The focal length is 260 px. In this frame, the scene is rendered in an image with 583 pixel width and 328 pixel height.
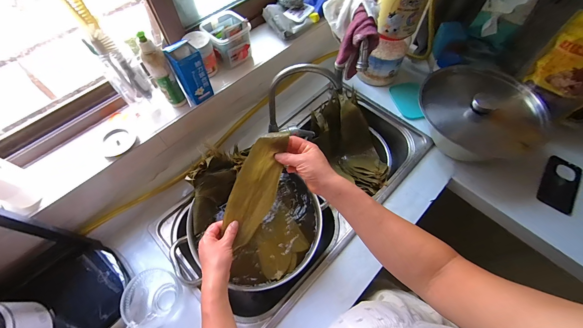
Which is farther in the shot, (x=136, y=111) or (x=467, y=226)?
(x=467, y=226)

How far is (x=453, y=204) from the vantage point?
2.497 ft

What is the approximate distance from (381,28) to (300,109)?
0.329 m

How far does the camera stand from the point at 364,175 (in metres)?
0.761

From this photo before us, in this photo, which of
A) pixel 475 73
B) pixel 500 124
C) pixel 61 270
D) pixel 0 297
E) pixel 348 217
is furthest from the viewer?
pixel 475 73

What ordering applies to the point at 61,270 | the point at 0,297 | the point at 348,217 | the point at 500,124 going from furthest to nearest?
the point at 500,124
the point at 61,270
the point at 0,297
the point at 348,217

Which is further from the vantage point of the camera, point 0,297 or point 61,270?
point 61,270

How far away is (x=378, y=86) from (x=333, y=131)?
0.232 meters

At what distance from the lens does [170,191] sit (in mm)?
731

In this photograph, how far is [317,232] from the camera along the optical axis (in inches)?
24.20

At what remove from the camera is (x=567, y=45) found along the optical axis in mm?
620

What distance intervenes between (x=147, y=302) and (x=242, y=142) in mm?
482

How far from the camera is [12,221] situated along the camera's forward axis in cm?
44.1

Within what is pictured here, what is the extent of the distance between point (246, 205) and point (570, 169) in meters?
0.891

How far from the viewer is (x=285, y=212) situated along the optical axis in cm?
65.0

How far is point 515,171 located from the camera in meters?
0.691

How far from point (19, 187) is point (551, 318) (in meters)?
0.792

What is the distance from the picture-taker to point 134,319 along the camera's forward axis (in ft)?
1.688

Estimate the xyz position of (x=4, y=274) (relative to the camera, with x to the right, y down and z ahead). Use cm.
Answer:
(-58.7, 22.6, 53.3)

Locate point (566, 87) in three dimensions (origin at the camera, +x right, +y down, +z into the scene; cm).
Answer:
(68.5, -19.1, 64.7)

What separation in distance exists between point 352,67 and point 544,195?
0.604m

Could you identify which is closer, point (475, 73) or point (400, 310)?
point (400, 310)

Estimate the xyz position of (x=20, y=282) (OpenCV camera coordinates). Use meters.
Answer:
(-0.579, 0.252, 0.556)
